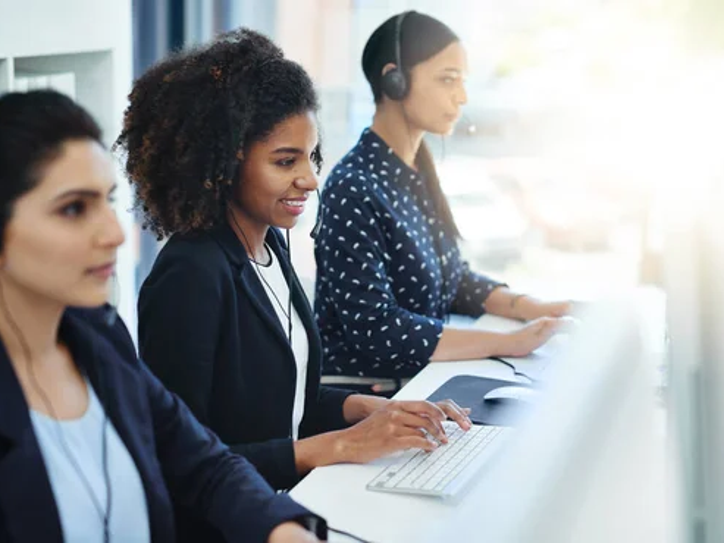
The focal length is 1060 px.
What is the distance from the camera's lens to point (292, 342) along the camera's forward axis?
62.7 inches

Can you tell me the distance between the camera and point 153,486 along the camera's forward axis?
112 centimetres

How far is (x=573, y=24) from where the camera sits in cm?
344

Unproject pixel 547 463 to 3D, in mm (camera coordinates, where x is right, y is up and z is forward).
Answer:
(79, -82, 450)

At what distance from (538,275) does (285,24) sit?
4.26ft

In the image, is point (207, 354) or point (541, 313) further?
point (541, 313)

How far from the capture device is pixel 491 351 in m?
1.90

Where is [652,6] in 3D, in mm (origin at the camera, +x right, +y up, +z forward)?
(925, 844, 3338)

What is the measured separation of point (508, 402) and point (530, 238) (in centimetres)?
237

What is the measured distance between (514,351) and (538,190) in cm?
195

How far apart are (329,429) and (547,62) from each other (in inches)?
85.9

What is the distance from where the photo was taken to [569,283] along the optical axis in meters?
2.77

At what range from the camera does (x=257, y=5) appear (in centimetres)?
316

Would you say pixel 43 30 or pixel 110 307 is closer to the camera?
pixel 110 307

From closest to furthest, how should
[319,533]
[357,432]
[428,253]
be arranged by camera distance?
[319,533], [357,432], [428,253]

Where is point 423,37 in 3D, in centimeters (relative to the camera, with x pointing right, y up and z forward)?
(13, 48, 218)

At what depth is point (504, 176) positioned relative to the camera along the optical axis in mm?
3745

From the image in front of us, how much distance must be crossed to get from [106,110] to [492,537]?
85.3 inches

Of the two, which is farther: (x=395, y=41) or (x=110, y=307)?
(x=395, y=41)

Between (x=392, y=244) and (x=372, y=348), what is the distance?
21 cm

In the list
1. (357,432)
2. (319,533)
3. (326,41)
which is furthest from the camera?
(326,41)

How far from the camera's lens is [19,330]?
1030 mm

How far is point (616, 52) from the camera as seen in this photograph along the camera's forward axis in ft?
11.2
